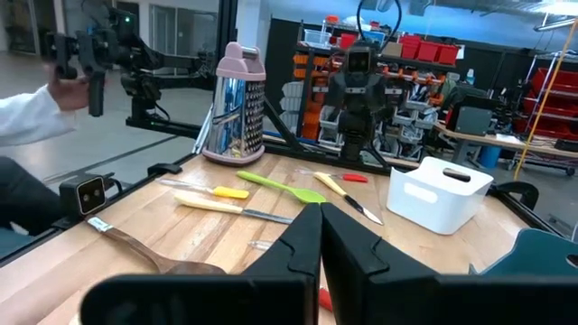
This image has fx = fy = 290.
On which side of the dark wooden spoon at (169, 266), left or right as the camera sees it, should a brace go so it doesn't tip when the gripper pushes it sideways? left
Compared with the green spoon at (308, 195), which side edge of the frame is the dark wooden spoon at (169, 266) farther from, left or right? right
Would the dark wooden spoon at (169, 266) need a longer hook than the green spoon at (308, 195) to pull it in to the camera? no
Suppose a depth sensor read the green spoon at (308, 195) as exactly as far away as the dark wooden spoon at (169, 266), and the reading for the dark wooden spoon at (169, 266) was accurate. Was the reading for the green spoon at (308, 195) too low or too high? too low
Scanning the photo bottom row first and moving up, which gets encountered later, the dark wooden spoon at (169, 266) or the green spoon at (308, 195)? the green spoon
